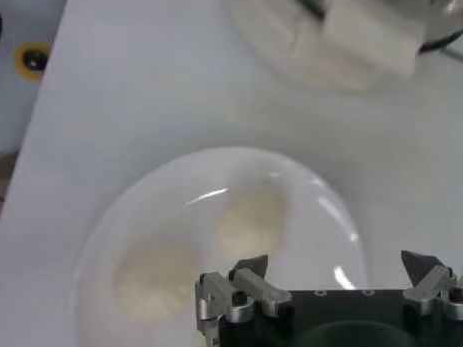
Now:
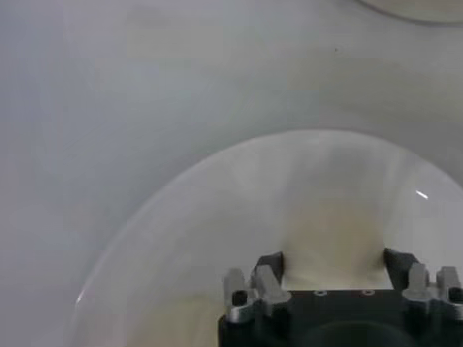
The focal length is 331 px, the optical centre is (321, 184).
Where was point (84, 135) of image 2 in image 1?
[99, 136]
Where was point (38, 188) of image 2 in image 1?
[65, 166]
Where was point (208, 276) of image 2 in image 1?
[171, 230]
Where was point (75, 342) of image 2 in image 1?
[85, 260]
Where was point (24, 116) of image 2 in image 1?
[62, 121]
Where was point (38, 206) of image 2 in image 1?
[64, 177]
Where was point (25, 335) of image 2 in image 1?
[46, 258]
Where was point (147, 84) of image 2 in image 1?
[143, 109]
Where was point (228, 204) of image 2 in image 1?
[188, 186]
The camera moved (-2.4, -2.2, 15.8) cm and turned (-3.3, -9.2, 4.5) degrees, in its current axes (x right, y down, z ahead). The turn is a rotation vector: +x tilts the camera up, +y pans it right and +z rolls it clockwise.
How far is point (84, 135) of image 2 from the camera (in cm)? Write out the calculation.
Same point in image 1: (99, 136)
Lens distortion: small
With the camera's turn undone = (99, 136) rotated by (3.3, 9.2, -4.5) degrees = (164, 136)
Disparity in x = 164 - 84 = 80 px
Pixels from centre = 164 - 321 = -157 px
Depth = (focal length * move right - pixels from centre * move ahead) / disparity = (331 * (-2.4) - (-157) * 15.8) / 80 = (-794.4 - (-2480.6)) / 80 = 1686.2 / 80 = 21.1 cm
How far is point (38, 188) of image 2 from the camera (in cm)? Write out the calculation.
Same point in image 1: (65, 166)
Lens distortion: small
With the camera's turn undone = (65, 166) rotated by (3.3, 9.2, -4.5) degrees = (139, 166)
Disparity in x = 139 - 38 = 101 px
Pixels from centre = 139 - 321 = -182 px
Depth = (focal length * move right - pixels from centre * move ahead) / disparity = (331 * (-2.4) - (-182) * 15.8) / 101 = (-794.4 - (-2875.6)) / 101 = 2081.2 / 101 = 20.6 cm
